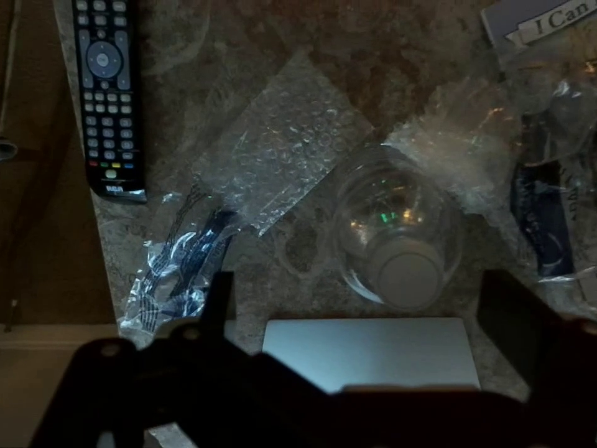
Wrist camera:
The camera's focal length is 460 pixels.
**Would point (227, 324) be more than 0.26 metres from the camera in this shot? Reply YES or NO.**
NO

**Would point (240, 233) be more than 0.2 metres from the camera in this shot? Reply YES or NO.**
YES

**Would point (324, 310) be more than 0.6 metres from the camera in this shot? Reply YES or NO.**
NO

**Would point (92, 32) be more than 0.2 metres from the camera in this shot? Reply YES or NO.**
YES

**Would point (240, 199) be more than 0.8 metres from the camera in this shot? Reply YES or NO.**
NO

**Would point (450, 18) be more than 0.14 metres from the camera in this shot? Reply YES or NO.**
YES

